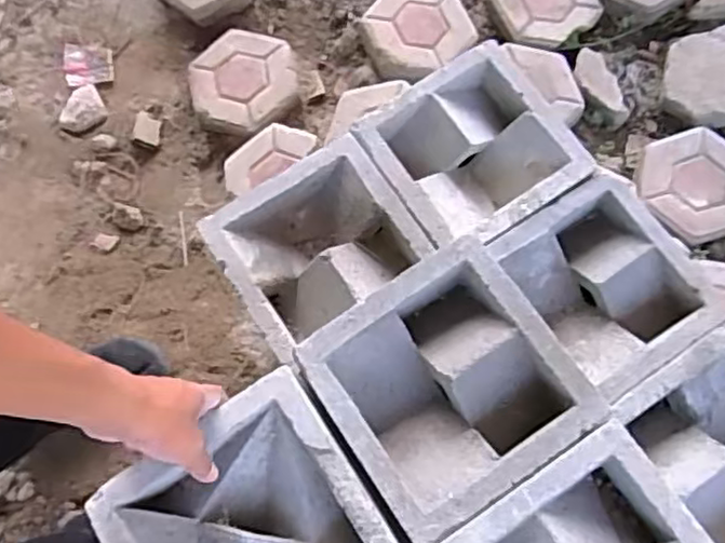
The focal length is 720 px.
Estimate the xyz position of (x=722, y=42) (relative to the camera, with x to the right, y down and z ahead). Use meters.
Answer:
(0.695, -0.442, 1.354)

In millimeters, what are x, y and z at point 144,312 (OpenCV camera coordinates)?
(-390, 73, 1298)

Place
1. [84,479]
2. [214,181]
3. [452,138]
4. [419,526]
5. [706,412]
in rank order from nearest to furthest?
1. [419,526]
2. [706,412]
3. [452,138]
4. [84,479]
5. [214,181]

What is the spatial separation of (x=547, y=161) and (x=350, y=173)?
22.1 cm

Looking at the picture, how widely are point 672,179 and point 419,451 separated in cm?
87.1

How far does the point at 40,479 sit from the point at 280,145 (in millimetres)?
690

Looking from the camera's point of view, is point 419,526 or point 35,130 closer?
point 419,526

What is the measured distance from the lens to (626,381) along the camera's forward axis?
0.72 metres

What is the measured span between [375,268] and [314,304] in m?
0.08

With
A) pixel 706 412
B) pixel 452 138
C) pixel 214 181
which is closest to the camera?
pixel 706 412

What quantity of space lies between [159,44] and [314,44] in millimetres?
317

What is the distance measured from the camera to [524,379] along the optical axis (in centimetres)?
63.9

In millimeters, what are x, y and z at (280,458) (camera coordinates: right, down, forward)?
(-71, 162, 631)

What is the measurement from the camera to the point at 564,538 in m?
0.57

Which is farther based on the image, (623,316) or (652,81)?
(652,81)

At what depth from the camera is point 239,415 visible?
0.62m

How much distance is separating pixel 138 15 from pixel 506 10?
742 millimetres

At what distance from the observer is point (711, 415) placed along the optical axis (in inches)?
28.60

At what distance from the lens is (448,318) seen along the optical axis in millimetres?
675

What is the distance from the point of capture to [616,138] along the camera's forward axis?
1346mm

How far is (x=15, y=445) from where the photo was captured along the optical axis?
1026 millimetres

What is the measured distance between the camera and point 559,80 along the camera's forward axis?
1.35 meters

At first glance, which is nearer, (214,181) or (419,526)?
(419,526)
